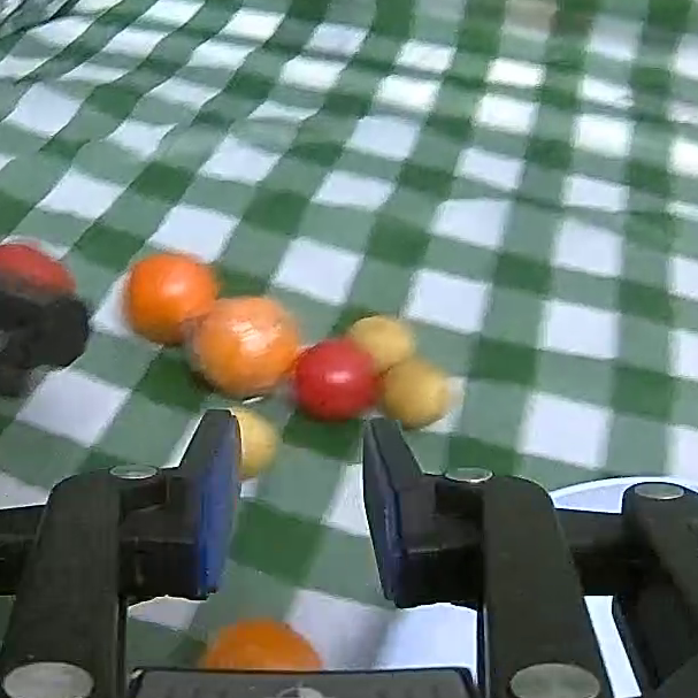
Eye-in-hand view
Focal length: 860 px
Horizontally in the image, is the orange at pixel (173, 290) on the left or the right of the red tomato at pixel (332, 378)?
left
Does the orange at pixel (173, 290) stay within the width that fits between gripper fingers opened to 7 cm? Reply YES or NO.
YES
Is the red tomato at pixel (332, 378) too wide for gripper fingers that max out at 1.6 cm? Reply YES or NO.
YES
